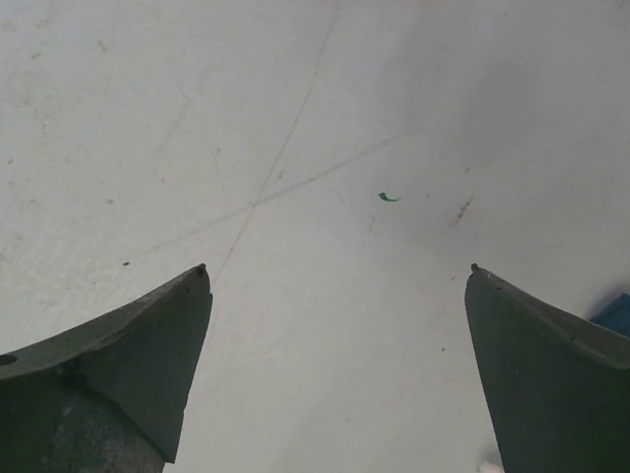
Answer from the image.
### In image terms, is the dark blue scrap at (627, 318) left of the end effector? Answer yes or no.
No.

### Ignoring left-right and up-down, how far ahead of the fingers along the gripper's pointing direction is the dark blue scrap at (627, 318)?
4.1 cm.

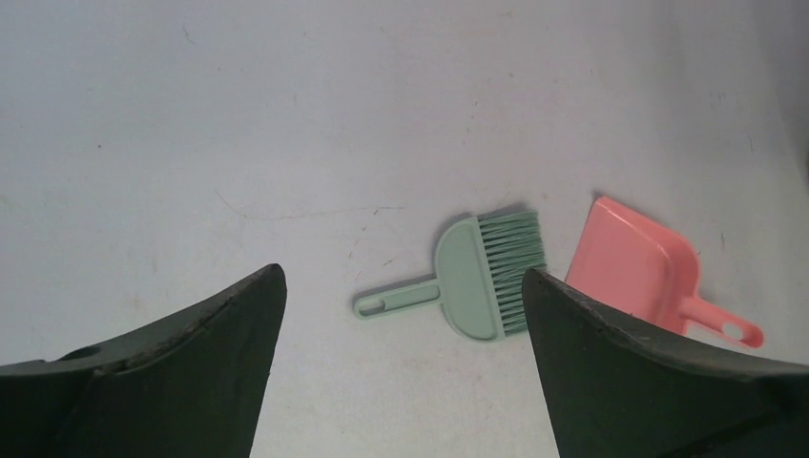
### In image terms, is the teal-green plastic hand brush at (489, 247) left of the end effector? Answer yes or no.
No.

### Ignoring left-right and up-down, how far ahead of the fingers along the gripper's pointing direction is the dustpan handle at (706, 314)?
11.7 cm.

